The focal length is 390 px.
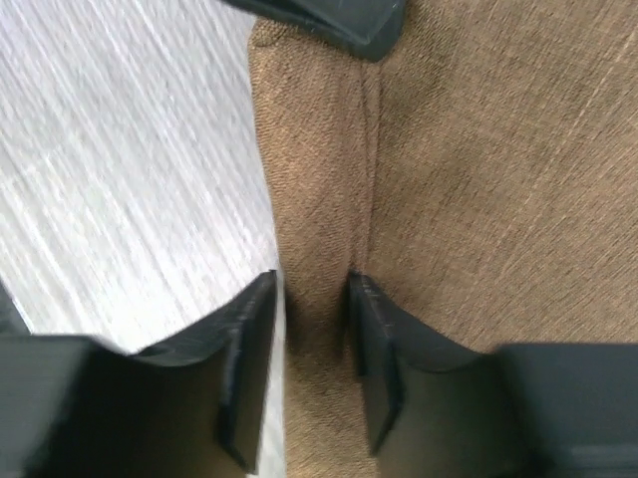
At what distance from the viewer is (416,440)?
0.064m

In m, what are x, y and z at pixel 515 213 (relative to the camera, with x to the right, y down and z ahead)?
(0.071, -0.009, 0.141)

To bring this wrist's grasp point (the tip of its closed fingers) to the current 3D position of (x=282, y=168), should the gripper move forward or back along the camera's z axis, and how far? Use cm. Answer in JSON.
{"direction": "back", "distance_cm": 2.2}

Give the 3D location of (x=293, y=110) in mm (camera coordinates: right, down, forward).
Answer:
(-9, -41, 124)

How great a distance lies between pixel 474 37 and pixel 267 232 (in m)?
0.103

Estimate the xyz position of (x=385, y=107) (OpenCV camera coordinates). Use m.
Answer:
(0.023, -0.047, 0.139)

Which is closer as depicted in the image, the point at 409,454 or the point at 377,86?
the point at 409,454

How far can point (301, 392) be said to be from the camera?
14.9 centimetres

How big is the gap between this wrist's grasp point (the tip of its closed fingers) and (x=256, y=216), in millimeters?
37

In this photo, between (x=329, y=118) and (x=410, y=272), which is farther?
(x=410, y=272)

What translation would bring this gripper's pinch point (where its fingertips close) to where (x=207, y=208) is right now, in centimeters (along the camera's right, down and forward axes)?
(-4.4, -3.0, 1.1)

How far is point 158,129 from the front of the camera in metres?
0.158

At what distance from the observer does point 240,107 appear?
0.152 m

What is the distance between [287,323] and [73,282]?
10.4 cm

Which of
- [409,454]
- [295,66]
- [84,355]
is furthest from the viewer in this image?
[295,66]

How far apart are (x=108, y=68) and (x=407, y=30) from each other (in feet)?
0.389

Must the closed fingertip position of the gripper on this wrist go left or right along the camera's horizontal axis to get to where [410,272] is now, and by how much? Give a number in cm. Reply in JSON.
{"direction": "right", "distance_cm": 3.7}

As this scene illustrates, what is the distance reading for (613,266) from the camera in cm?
14.0

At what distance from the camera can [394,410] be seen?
0.073m

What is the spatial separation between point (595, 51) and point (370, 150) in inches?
3.19

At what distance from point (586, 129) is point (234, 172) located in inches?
5.07

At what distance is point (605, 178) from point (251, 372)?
0.442 ft

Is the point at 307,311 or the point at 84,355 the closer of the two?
the point at 84,355

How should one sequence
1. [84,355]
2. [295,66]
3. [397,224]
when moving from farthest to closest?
[397,224], [295,66], [84,355]

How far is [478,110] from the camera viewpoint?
0.447 feet

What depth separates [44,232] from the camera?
17.2 centimetres

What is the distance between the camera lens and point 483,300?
14.8 centimetres
